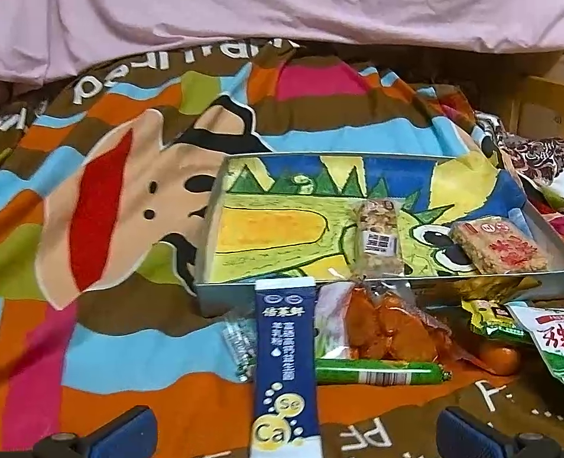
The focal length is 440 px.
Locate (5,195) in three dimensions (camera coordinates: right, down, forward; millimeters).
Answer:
(-303, -49, 413)

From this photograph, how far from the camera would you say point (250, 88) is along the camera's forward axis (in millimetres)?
635

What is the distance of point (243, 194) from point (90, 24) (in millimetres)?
540

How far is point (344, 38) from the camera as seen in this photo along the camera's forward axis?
0.709 meters

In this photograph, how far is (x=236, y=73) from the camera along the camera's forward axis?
2.123ft

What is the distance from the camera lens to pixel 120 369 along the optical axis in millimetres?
282

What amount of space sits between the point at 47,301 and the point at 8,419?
0.448ft

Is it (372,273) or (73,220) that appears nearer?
(372,273)

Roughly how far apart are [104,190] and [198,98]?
221 mm

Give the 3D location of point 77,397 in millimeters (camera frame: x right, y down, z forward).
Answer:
(-133, 103, 244)

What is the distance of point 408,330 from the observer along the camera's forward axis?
0.976 ft

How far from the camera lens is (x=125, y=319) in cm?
32.8

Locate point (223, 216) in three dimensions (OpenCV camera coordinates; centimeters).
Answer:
(-6.6, -1.5, 48.9)

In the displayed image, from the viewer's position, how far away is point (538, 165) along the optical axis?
57.0 cm

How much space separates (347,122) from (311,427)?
0.479 meters

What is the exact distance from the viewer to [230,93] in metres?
0.617

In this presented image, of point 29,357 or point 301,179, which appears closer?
point 29,357

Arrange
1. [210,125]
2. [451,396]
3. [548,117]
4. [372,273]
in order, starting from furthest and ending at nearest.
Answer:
[548,117] → [210,125] → [372,273] → [451,396]

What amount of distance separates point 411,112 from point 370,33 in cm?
16.7

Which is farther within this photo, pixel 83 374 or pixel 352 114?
pixel 352 114

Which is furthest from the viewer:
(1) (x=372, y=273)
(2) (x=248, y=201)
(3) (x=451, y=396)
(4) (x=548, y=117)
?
(4) (x=548, y=117)

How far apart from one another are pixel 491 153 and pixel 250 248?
384 mm

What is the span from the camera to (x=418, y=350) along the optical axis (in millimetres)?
295
